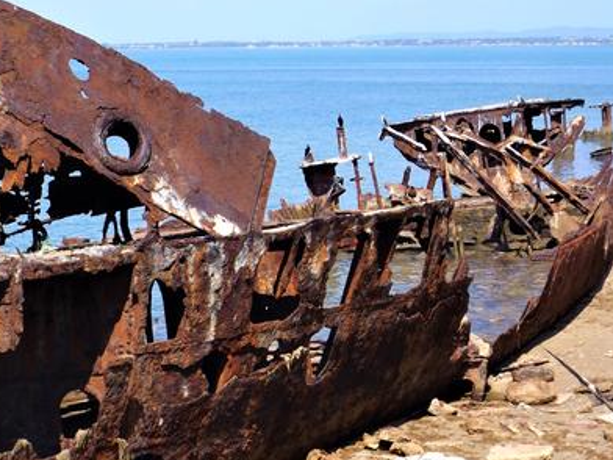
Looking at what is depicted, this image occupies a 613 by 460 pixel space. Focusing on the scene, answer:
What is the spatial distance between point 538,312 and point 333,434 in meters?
3.88

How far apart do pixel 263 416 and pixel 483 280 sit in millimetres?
8260

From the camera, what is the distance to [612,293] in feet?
44.9

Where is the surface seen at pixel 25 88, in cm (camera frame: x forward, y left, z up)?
(615, 162, 82)

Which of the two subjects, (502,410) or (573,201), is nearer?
(502,410)

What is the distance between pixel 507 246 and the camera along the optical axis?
16.3 metres

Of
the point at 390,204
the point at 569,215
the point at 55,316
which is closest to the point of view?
the point at 55,316

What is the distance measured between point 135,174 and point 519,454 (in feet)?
11.5

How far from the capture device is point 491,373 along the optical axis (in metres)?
10.3

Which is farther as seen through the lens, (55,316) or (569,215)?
(569,215)

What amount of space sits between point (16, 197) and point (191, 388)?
202 centimetres

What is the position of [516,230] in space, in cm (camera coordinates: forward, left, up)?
(1653, -316, -1)

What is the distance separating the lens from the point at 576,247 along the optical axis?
1164cm

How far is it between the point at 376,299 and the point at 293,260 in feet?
3.15

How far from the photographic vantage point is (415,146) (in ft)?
49.4

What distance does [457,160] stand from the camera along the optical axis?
1554 centimetres

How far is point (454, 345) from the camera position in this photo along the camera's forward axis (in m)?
9.22

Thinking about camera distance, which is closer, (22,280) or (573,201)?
(22,280)

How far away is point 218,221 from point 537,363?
4965 millimetres

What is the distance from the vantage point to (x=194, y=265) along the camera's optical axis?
6421mm

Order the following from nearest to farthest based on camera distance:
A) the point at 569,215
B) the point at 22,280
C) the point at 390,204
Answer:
the point at 22,280, the point at 390,204, the point at 569,215

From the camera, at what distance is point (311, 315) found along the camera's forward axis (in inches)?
288

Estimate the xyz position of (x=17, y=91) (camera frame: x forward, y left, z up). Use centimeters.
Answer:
(612, 166, 80)
